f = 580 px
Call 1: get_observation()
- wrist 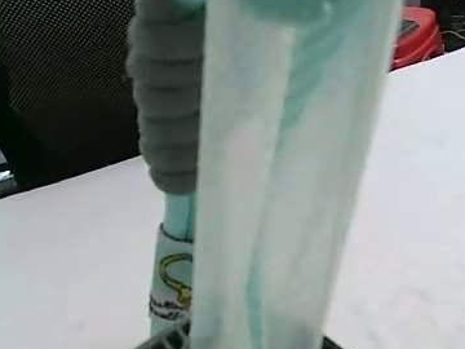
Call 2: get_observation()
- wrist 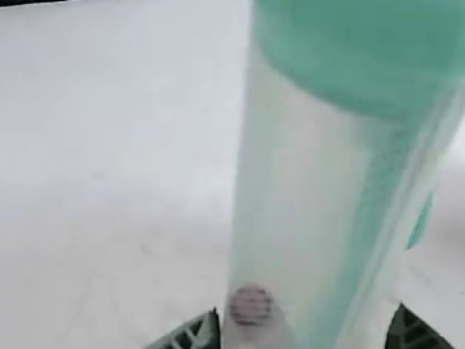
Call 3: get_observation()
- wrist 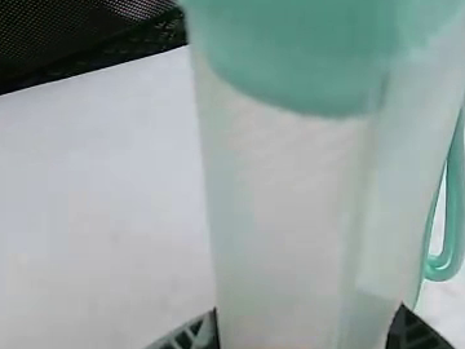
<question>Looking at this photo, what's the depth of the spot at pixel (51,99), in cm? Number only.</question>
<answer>44</answer>
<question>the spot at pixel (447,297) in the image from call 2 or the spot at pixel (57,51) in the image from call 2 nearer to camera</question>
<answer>spot at pixel (447,297) in the image from call 2</answer>
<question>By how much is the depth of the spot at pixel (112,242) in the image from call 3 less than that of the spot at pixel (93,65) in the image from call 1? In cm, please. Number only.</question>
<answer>38</answer>
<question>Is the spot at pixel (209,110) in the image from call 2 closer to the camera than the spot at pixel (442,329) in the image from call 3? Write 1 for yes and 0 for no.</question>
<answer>0</answer>
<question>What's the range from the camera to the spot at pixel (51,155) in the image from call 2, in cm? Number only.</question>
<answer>34</answer>
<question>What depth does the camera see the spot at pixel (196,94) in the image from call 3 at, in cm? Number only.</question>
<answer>41</answer>
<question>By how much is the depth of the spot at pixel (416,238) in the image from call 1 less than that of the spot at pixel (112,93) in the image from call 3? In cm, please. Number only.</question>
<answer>10</answer>
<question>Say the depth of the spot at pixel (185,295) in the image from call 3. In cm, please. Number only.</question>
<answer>29</answer>
